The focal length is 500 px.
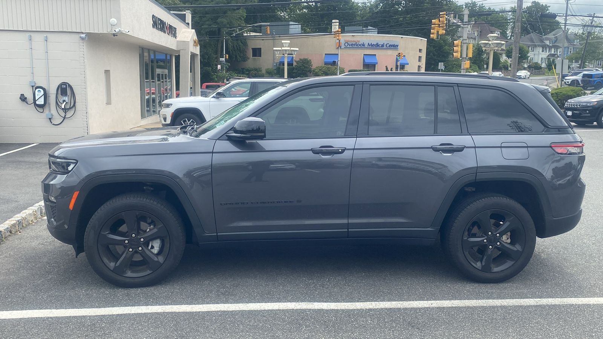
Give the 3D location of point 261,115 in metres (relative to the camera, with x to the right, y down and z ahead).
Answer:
(-0.34, -0.46, 4.31)

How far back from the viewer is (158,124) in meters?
20.1

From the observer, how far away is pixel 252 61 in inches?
2594

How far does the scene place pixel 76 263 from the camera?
15.8 feet

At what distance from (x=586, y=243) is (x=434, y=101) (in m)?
2.69

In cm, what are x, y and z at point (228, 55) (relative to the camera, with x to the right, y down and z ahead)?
(-905, -1412, 6175)

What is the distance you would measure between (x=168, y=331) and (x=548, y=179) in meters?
3.35

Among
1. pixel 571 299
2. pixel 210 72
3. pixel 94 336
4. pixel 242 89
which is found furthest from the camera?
pixel 210 72

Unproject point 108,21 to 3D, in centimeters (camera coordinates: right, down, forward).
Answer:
(-525, -402, 1359)

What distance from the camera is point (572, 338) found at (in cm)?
351

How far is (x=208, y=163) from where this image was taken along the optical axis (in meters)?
4.14

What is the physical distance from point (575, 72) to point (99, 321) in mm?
67162

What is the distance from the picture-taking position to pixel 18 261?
4875mm

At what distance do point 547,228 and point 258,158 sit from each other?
2653mm

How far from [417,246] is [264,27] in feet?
200

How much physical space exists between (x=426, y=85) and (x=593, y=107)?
16.4 meters

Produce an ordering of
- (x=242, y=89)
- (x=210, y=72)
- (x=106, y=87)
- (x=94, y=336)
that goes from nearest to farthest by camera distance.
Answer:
1. (x=94, y=336)
2. (x=242, y=89)
3. (x=106, y=87)
4. (x=210, y=72)

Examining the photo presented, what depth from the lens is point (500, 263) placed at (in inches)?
177

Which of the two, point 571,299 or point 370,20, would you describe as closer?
point 571,299

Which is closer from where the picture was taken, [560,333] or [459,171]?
[560,333]

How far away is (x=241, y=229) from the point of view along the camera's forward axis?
425cm

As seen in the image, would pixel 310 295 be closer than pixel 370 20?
Yes

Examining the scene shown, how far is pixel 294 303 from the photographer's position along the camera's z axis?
13.2 feet
